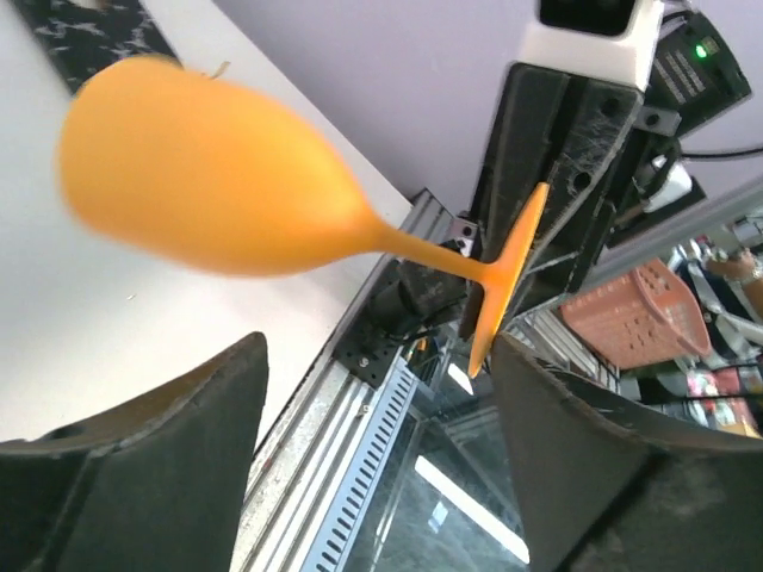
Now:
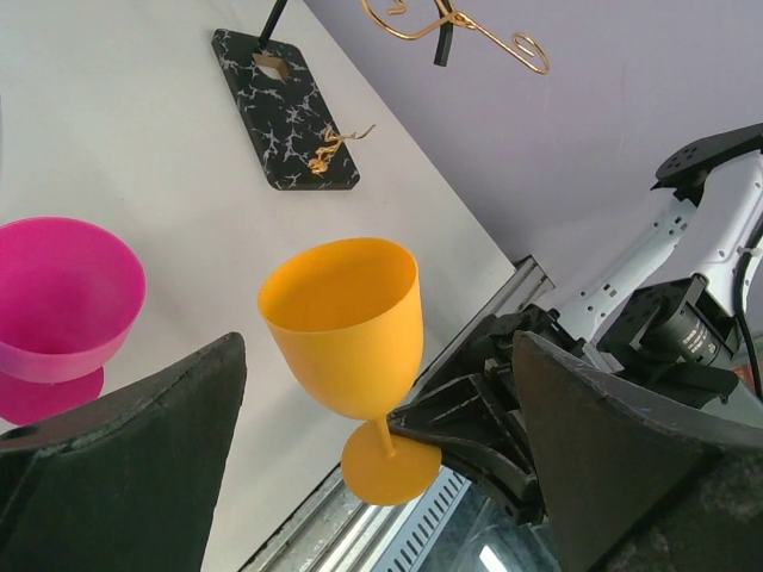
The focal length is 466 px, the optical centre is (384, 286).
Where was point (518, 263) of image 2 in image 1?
[413, 199]
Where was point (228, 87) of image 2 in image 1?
[21, 22]
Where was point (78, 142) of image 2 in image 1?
out of view
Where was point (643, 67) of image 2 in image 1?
out of view
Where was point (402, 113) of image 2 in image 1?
[265, 42]
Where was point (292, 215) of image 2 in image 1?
hidden
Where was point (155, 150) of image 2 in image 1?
out of view
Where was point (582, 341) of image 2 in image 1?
hidden
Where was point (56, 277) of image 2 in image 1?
out of view
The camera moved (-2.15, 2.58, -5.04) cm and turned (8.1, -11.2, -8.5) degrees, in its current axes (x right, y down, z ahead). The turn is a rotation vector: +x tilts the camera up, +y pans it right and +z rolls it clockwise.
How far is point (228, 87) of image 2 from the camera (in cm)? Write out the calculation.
In image 1: (21, 22)
Lens distortion: small
Corrected for the turn = (21, 22) rotated by (-8.1, 11.2, 8.5) degrees = (197, 90)
Parallax in x = 197 - 228 = -31 px
Pixels from centre = 197 - 384 = -187 px
Depth = (focal length · move right - pixels from centre · move ahead) / parallax = (466 · (-2.15) - (-187) · (-5.04)) / (-31) = (-1001.9 - 942.48) / (-31) = -1944.38 / (-31) = 62.7 cm
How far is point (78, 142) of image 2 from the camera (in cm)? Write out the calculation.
In image 1: out of view, so can't triangulate
Depth by eye ≈ 46.4 cm
